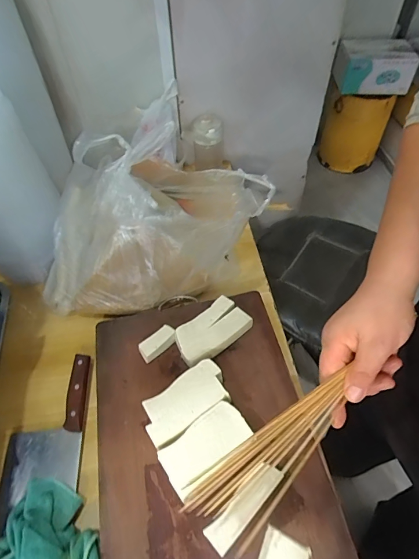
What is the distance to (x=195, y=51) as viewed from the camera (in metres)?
0.799

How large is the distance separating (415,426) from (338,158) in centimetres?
186.5

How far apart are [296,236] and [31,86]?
31.44 inches

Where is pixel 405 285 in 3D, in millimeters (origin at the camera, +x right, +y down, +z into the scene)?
(190, 6, 358)

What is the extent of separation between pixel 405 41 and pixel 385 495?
6.691 feet

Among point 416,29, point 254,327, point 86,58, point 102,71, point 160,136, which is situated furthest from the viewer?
point 416,29

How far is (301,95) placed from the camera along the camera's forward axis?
0.942 m

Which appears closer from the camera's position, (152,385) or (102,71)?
(152,385)

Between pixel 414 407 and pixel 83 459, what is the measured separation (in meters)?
0.486

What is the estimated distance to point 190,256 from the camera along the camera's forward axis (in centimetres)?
58.4

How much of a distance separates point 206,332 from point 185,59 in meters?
0.609

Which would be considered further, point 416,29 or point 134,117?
point 416,29

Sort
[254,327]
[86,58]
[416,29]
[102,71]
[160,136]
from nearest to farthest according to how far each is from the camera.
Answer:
[160,136] < [254,327] < [86,58] < [102,71] < [416,29]

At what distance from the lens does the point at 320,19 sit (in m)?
0.810

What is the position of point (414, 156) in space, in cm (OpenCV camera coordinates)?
(21.2, -12.8, 38.5)

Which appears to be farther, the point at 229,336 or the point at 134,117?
the point at 134,117

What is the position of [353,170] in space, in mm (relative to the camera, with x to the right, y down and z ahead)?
(854, -648, 2189)

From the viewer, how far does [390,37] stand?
191.9 centimetres

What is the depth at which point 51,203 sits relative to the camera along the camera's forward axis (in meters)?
0.680

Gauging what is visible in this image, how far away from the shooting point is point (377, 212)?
86.77 inches

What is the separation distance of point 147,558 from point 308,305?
27.98 inches

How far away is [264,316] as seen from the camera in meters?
0.621

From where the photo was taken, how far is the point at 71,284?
646 mm
